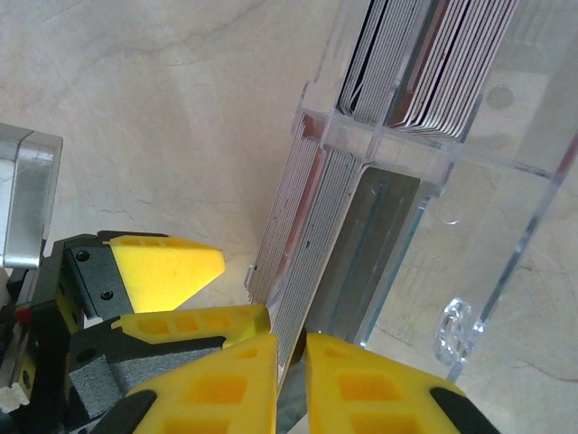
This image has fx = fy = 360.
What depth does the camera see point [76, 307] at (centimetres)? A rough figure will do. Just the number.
16
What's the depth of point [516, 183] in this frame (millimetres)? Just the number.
161
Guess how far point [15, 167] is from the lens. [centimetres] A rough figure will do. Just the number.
11
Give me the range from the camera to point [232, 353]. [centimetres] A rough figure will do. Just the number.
8
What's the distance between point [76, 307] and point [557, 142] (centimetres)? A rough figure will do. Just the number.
23
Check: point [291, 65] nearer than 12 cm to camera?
no
